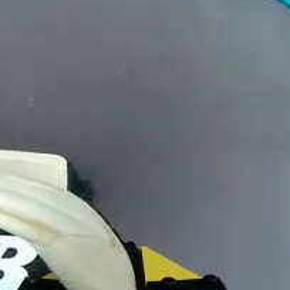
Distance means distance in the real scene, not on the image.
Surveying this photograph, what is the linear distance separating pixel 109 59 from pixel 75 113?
51 mm

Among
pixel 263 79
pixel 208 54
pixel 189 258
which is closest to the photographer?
pixel 189 258

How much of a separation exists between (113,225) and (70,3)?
6.86 inches

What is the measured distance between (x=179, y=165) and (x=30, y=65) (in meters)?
0.139

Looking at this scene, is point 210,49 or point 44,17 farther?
point 210,49

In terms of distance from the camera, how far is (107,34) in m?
0.224

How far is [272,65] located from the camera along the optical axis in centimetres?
31.2

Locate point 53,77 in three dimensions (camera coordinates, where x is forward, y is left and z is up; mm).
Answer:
(202, 65, 48)

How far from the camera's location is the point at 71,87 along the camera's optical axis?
0.207 metres

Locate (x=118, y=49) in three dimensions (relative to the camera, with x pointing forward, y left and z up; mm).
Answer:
(228, 20, 76)

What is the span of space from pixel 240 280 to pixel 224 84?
0.626 ft

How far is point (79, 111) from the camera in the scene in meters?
0.208

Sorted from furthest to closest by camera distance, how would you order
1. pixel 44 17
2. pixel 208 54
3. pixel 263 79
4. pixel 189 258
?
pixel 263 79, pixel 208 54, pixel 189 258, pixel 44 17

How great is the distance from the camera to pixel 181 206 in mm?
238

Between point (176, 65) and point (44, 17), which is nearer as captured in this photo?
point (44, 17)

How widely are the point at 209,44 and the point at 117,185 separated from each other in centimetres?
16.0

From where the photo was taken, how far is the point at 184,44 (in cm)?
25.7

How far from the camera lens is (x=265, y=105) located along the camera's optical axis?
0.976ft

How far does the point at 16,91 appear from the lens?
0.189 m

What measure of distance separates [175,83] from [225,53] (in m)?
0.074

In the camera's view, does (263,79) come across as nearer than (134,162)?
No

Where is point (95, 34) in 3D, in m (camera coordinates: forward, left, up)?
(0.220, 0.037, 0.086)

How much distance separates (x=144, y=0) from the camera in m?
0.243
